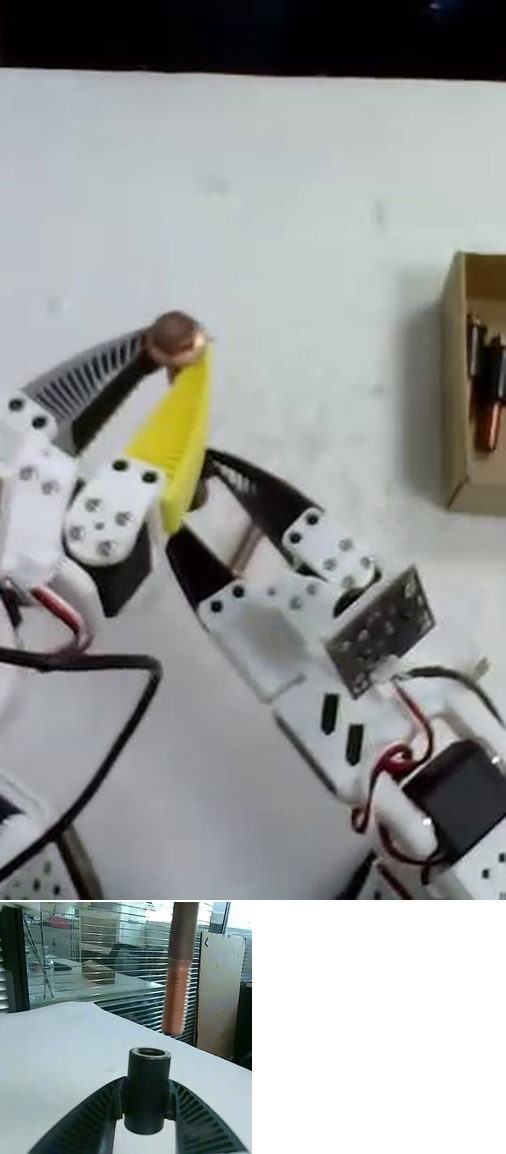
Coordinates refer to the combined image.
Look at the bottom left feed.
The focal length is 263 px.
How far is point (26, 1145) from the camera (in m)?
0.277
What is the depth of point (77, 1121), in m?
0.097
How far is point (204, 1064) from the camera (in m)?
0.481
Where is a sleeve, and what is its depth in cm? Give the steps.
Location: (148, 1089)
Opposite edges: (144, 1134), (147, 1048)
Apparent size = √((147 − 144)² + (1134 − 1048)²) = 86 px
True size ≈ 4.2 cm
Depth = focal length × true size ÷ apparent size = 263 × 4.2 ÷ 86 = 12.8 cm
